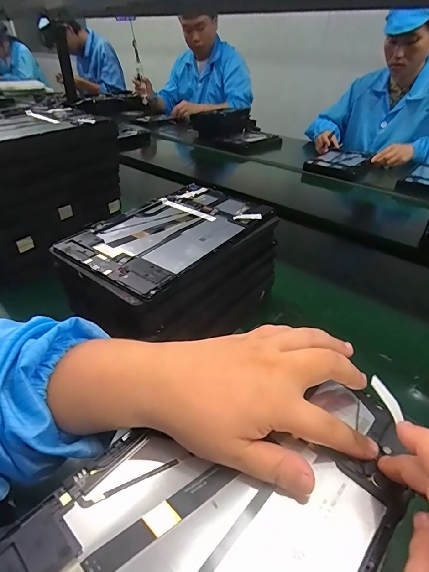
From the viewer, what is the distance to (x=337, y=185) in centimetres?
123.6

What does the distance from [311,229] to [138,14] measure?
4.566 feet

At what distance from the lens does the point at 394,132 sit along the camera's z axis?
134.8cm

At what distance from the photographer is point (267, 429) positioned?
0.655 feet

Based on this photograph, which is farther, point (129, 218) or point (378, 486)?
point (129, 218)

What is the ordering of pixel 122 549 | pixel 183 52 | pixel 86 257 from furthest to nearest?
1. pixel 183 52
2. pixel 86 257
3. pixel 122 549

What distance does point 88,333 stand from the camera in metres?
0.25

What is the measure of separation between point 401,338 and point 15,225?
0.62 m

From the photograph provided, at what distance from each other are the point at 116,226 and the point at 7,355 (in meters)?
0.23

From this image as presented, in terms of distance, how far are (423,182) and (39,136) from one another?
100.7cm

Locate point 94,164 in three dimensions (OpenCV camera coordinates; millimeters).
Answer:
(-204, -207, 582)

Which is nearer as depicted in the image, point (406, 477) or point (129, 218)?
point (406, 477)

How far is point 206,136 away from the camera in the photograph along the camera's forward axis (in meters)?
1.54

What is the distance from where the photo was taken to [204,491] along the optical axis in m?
0.20

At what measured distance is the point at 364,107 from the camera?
1.43 m

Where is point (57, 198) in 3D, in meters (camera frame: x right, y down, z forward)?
(-0.254, -0.141, 0.550)

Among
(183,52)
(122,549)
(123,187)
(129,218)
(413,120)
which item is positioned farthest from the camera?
(183,52)

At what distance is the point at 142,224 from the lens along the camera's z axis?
42.7 centimetres

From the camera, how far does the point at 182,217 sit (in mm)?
444

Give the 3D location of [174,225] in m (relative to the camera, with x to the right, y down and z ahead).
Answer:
(-0.050, -0.076, 0.424)

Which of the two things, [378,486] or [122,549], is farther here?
[378,486]

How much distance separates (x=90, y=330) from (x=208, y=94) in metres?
2.01

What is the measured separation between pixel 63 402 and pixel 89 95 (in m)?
2.29
